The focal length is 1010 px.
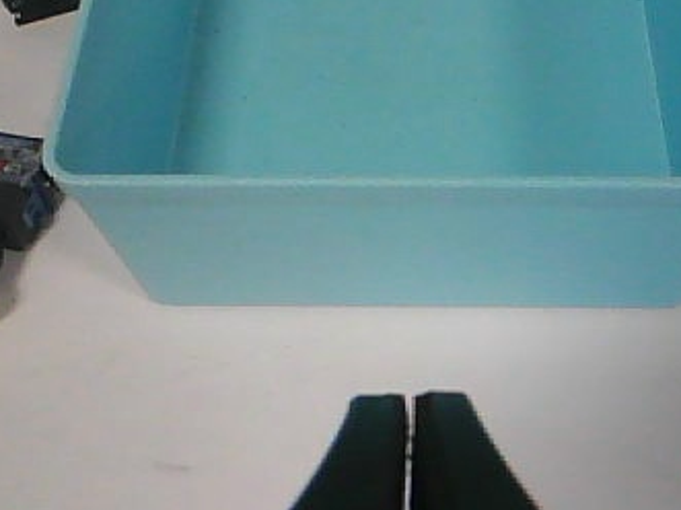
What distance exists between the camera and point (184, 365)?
0.403 m

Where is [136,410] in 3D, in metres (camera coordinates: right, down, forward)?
(-0.077, 0.059, 0.396)

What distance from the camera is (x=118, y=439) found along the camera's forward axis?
0.390m

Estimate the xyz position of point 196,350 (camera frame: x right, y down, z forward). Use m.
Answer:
(-0.057, 0.038, 0.406)

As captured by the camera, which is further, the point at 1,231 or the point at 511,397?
the point at 1,231

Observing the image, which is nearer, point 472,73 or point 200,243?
point 200,243

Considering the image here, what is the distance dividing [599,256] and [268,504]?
0.150 metres

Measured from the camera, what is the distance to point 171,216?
341mm

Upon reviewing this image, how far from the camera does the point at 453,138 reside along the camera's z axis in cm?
44.5

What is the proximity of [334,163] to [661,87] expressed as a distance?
152 mm

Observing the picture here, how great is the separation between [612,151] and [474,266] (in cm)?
11.1

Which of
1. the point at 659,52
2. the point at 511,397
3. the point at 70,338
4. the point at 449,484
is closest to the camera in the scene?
the point at 449,484

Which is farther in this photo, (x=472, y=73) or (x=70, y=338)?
(x=472, y=73)

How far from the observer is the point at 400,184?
316mm

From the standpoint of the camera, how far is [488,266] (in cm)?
36.7

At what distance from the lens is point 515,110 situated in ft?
1.480

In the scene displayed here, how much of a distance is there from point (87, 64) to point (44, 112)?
4.86 inches

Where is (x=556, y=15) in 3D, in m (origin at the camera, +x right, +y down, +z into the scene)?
(0.104, -0.115, 0.478)

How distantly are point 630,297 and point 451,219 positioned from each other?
9.5 centimetres

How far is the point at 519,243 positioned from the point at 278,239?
0.084 meters

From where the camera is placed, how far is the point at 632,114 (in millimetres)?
446

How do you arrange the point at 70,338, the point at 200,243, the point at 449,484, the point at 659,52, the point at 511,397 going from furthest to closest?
the point at 659,52
the point at 70,338
the point at 511,397
the point at 200,243
the point at 449,484

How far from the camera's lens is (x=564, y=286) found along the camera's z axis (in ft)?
1.249
